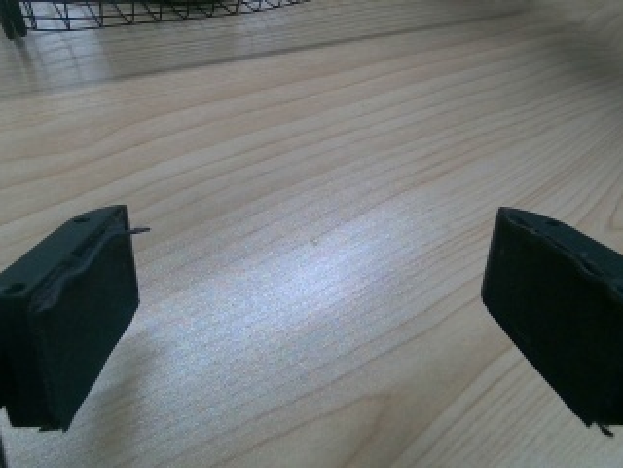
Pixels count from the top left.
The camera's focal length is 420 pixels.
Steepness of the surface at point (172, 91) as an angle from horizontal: 0 degrees
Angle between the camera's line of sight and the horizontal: 52 degrees
